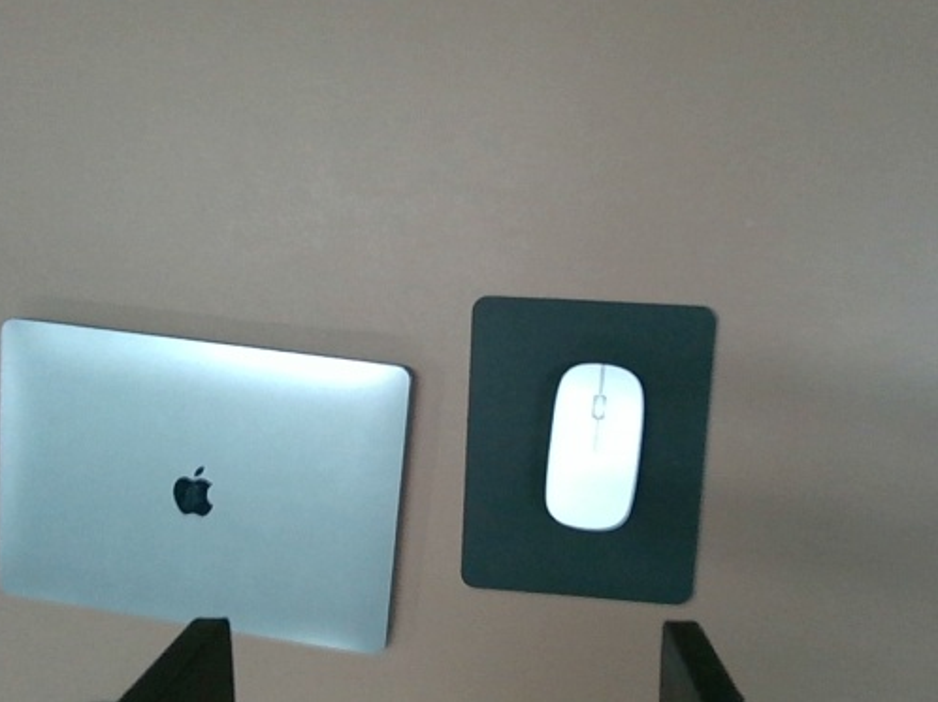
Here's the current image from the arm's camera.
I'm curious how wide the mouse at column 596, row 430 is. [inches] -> 2 inches.
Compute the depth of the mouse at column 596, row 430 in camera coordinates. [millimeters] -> 492 millimeters.
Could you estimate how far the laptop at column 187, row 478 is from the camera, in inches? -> 21 inches.
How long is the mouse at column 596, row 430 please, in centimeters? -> 12 centimeters.
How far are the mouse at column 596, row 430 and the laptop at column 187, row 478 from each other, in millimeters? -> 296 millimeters.
